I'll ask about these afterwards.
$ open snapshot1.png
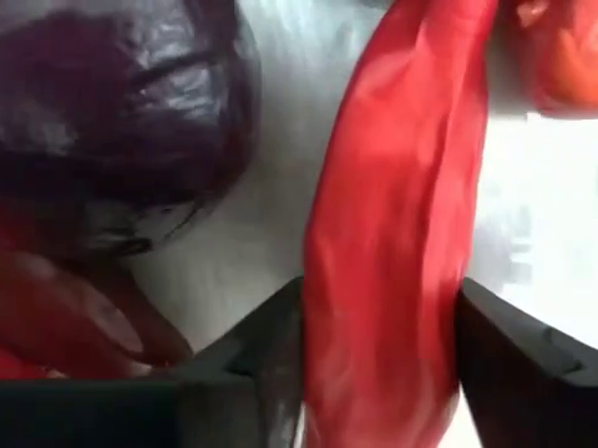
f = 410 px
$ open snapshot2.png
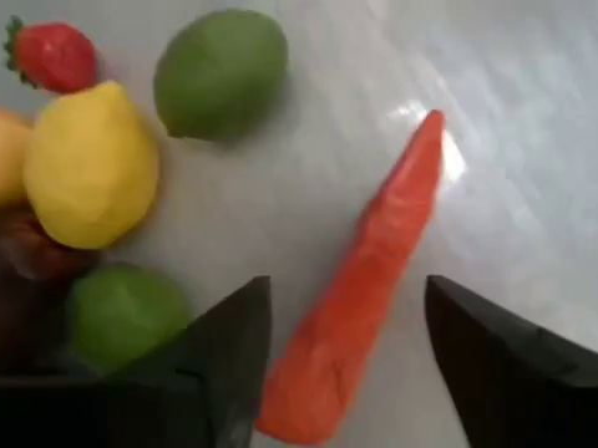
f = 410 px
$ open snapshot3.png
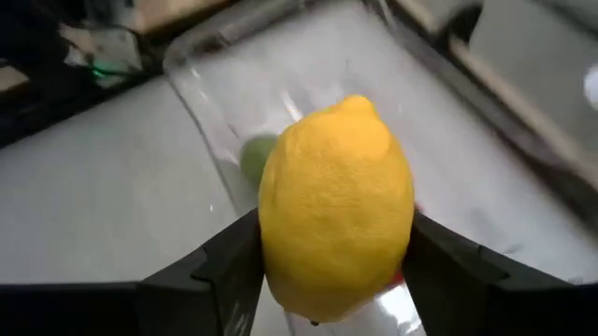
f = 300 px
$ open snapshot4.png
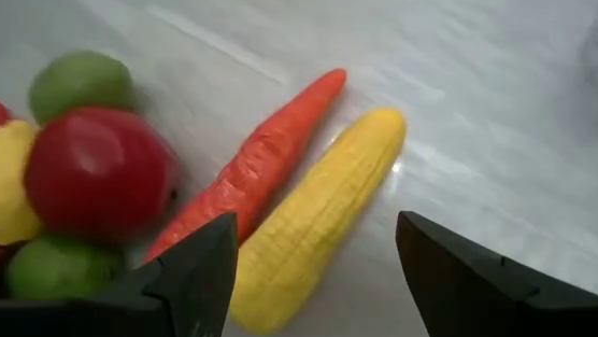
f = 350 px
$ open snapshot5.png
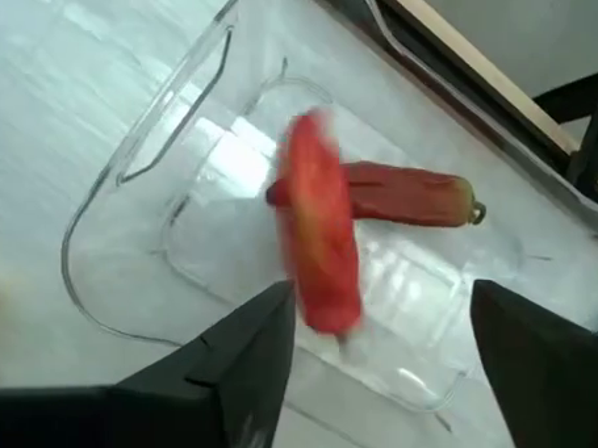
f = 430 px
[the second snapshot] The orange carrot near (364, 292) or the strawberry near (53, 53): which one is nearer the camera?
The orange carrot
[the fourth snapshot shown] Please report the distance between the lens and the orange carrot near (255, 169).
16.6 centimeters
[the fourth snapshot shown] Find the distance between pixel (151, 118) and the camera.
21.2 centimeters
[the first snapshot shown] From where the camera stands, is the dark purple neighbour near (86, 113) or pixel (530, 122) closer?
The dark purple neighbour near (86, 113)
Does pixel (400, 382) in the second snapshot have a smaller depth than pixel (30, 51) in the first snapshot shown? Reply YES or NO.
NO
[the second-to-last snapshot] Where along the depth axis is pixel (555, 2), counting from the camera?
18.1 centimeters
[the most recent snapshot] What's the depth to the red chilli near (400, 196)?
24.8 centimeters
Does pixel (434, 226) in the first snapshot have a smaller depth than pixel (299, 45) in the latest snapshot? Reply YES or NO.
YES
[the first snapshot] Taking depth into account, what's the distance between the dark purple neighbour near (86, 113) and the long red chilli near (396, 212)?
5.4 centimeters
